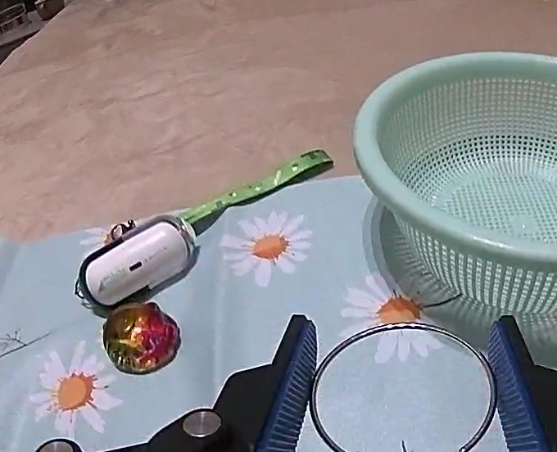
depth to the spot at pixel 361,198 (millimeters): 341
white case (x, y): 137,263
